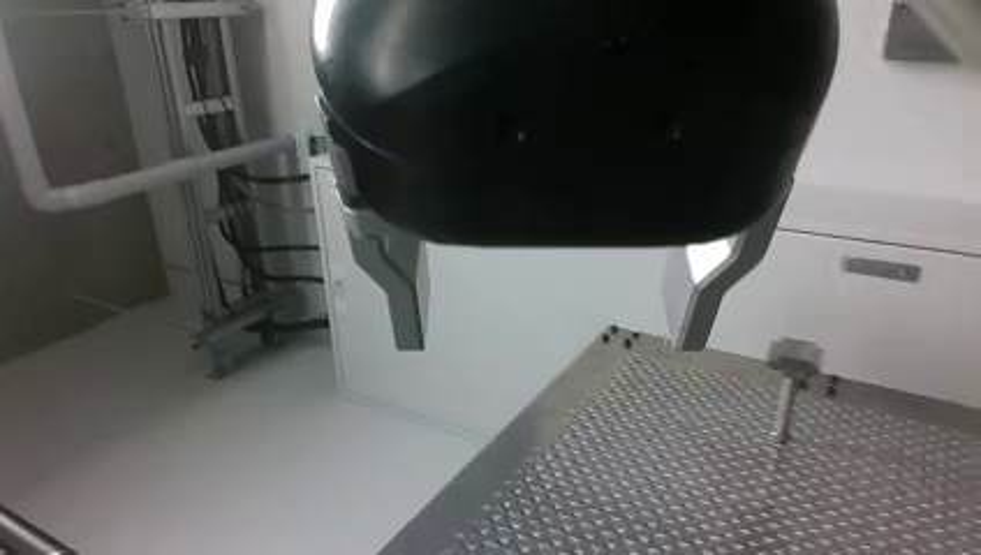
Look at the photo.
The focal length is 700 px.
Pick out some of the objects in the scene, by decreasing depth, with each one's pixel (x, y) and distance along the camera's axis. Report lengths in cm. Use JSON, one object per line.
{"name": "metal cable rack", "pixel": [230, 329], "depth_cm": 226.8}
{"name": "white pipe", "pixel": [38, 190], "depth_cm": 176.1}
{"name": "white cabinet", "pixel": [503, 324], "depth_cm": 165.7}
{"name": "white cabinet", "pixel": [924, 338], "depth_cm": 116.5}

